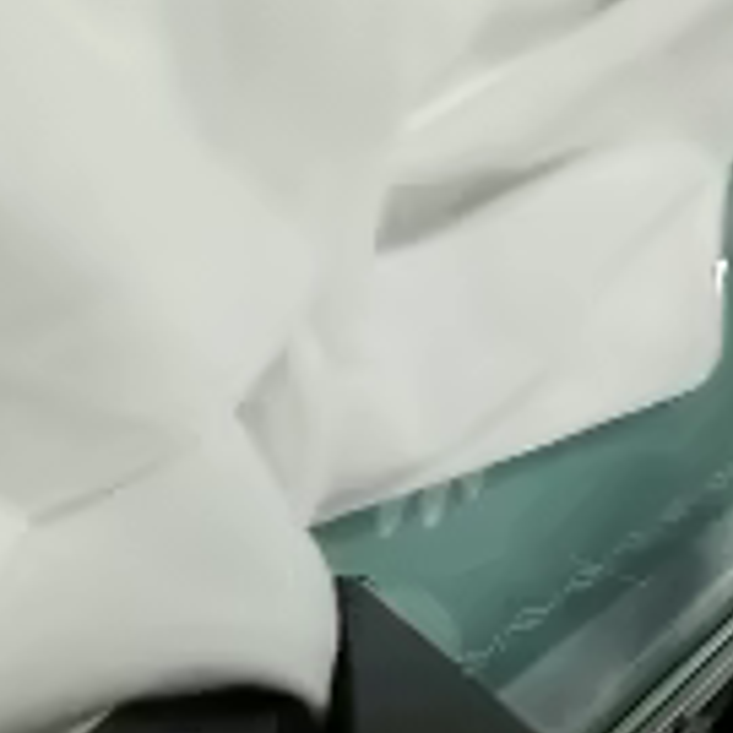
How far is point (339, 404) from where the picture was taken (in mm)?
293

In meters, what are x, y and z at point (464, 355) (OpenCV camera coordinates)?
(0.024, -0.003, 0.328)

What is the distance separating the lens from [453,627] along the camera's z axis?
1.195 feet

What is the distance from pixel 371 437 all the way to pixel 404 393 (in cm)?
1.5

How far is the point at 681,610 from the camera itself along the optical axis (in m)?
0.505

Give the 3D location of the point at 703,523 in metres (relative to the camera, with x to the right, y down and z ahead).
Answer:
(0.129, 0.061, 0.503)

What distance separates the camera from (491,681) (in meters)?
0.391

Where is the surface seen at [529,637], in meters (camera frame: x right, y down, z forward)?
(0.051, 0.084, 0.404)

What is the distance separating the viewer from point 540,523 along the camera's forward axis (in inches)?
15.39

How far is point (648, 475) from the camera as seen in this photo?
17.64 inches

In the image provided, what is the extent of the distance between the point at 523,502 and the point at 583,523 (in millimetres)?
45

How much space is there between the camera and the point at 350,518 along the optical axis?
310 millimetres

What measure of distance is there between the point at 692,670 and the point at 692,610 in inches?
0.97

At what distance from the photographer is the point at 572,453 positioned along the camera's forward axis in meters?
0.397

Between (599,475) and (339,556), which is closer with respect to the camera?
(339,556)

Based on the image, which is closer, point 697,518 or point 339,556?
point 339,556

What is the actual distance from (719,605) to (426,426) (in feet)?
0.883

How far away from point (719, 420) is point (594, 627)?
0.099 m

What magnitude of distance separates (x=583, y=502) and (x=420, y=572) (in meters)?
0.089

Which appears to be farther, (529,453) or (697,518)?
(697,518)

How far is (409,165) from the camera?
297 mm
